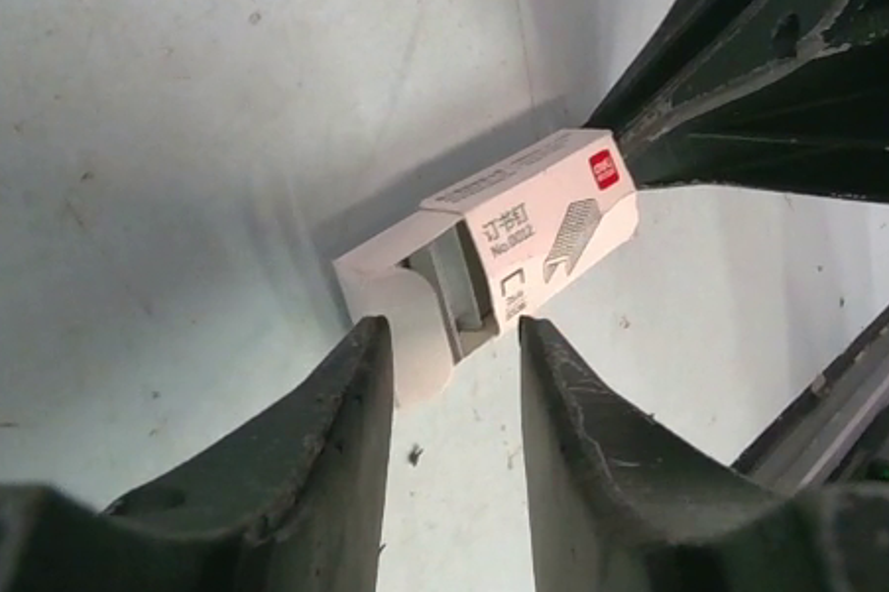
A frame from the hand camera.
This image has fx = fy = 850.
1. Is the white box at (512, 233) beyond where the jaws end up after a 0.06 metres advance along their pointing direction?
Nope
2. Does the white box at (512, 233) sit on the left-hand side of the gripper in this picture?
Nope
